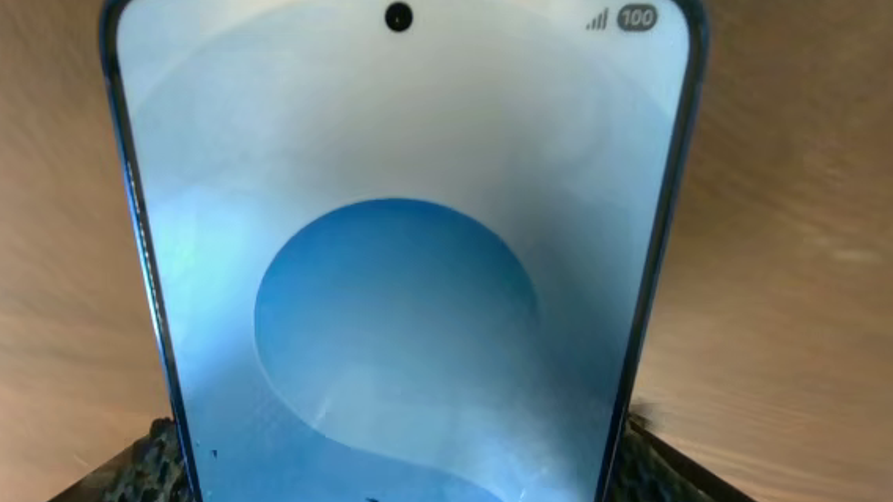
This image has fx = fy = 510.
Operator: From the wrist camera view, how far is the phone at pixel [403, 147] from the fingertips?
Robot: The phone at pixel [403, 147] is 5.7cm away.
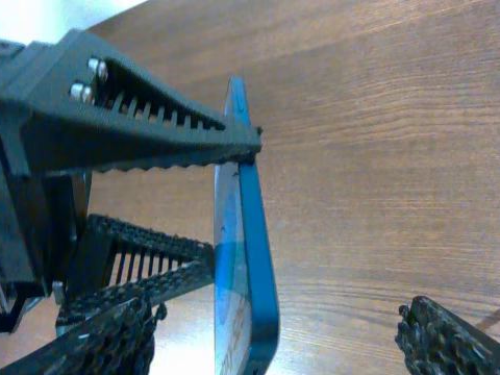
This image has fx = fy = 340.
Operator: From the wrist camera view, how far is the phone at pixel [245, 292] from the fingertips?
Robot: The phone at pixel [245, 292] is 1.1cm away.
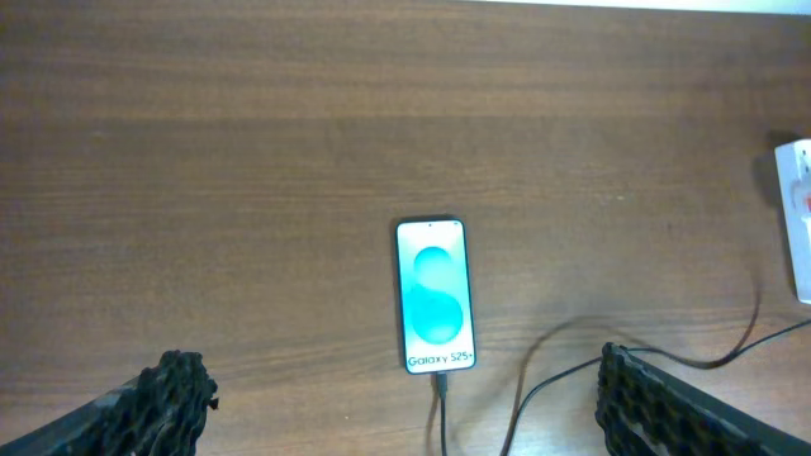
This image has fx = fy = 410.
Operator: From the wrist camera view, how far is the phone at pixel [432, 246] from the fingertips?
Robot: The phone at pixel [432, 246] is 34.9cm away.
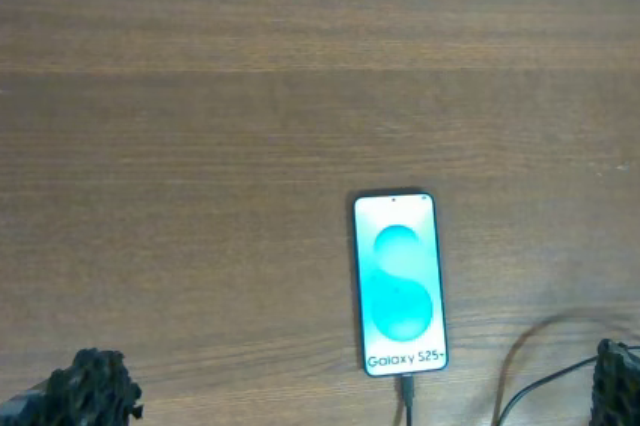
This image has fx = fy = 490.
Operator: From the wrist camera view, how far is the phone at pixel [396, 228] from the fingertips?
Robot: The phone at pixel [396, 228] is 34.8cm away.
